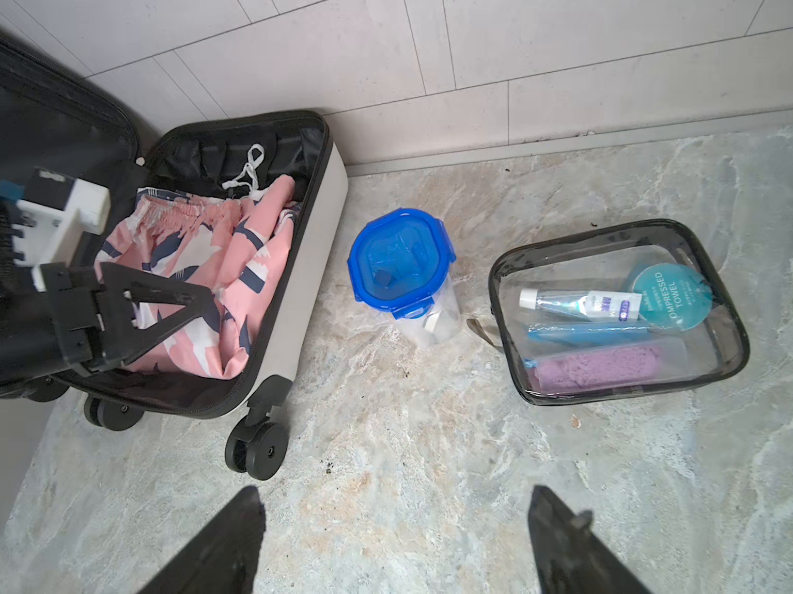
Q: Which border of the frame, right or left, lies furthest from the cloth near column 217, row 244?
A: Right.
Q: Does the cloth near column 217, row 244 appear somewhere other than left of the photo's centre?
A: No.
